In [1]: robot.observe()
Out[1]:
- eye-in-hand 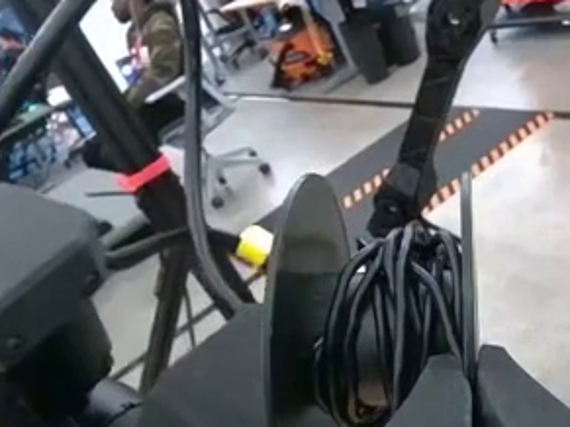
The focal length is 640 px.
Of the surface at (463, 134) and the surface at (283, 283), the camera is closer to the surface at (283, 283).
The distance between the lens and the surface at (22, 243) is 0.20 meters.
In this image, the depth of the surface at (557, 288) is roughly 1.83 meters.
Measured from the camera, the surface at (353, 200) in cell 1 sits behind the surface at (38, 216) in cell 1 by 2.91 meters.
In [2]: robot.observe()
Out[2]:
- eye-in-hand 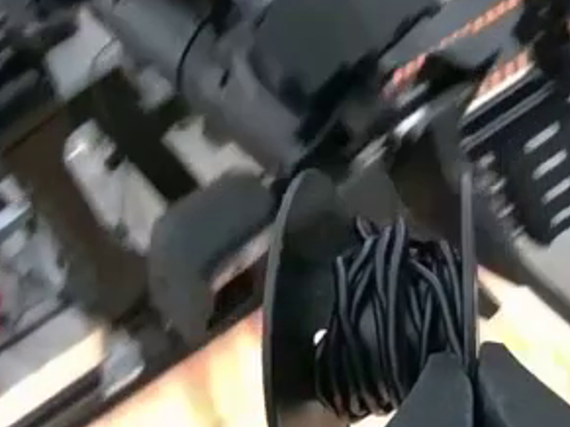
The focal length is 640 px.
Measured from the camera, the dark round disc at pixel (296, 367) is 0.13 meters away.
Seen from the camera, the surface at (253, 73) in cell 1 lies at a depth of 6.01 meters.
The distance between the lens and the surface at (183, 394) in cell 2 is 0.75 meters.
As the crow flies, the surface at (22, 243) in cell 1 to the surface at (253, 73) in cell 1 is 5.95 meters.
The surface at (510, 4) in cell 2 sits 2.89 meters from the camera.
